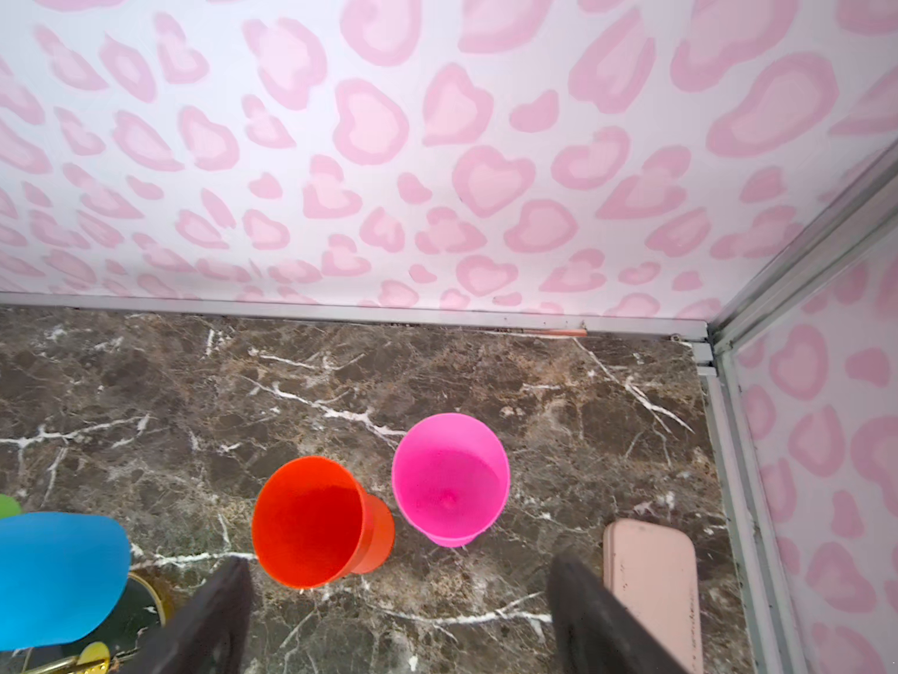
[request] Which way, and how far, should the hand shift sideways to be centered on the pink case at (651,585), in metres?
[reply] right 0.228 m
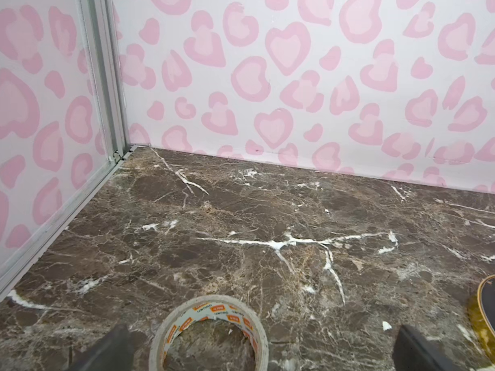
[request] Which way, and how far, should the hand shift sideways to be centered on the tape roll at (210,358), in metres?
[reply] left 0.040 m
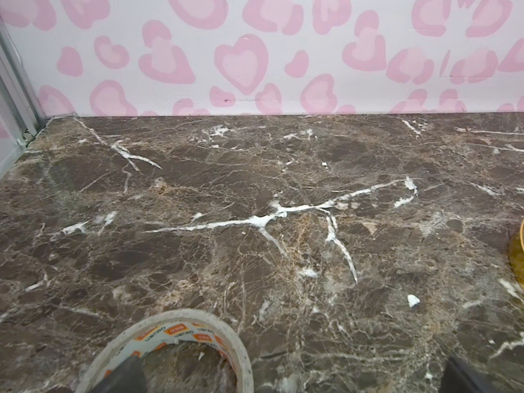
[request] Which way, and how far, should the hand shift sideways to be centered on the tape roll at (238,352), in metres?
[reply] left 0.028 m
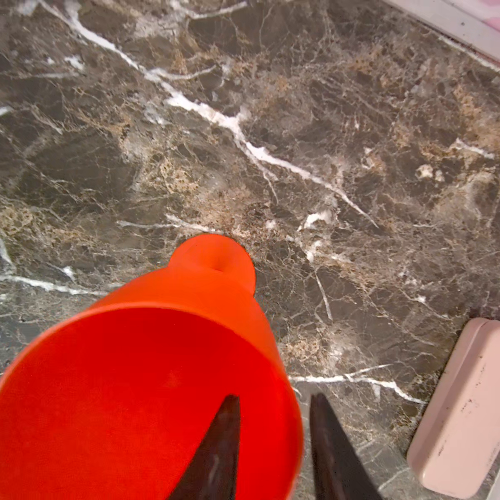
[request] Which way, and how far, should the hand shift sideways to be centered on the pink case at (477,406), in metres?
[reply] right 0.191 m
